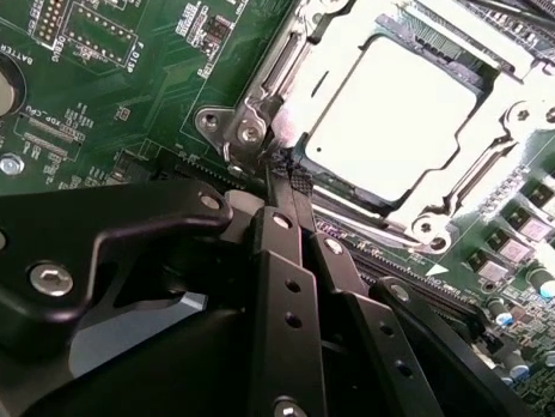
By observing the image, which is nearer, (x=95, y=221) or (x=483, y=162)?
(x=95, y=221)

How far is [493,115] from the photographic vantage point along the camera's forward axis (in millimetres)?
149

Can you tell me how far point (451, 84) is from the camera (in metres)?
0.143

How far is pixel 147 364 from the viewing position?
6.9 centimetres

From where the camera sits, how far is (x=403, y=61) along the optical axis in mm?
138

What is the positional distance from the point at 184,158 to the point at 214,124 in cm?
1.6

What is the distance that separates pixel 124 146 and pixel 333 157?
0.224ft

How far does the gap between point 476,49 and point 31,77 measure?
134 mm

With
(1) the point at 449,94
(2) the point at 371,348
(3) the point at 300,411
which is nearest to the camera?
(3) the point at 300,411

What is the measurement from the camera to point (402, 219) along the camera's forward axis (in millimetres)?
165

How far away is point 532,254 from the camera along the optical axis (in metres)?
0.184

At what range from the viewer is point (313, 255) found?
121 mm

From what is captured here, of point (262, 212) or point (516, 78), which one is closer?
point (262, 212)

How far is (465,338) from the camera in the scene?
0.191 metres

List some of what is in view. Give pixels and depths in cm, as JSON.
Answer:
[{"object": "cover", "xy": [343, 43], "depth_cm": 13.6}, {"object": "cpu", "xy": [397, 109], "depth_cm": 14.5}]

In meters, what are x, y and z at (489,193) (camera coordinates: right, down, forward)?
(0.074, -0.005, 0.169)

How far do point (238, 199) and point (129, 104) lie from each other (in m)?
0.050

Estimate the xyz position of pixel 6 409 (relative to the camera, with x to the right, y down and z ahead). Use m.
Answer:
(-0.035, 0.026, 0.059)
